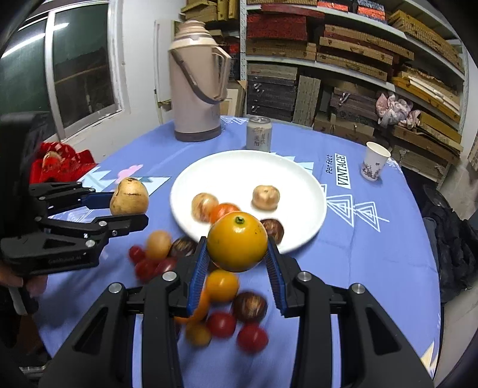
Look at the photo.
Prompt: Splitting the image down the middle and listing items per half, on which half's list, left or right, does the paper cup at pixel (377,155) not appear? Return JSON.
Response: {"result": "left"}

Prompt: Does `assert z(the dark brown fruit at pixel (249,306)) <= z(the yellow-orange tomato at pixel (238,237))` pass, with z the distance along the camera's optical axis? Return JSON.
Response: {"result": "no"}

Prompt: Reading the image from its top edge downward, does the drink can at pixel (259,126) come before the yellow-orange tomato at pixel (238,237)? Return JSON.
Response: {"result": "yes"}

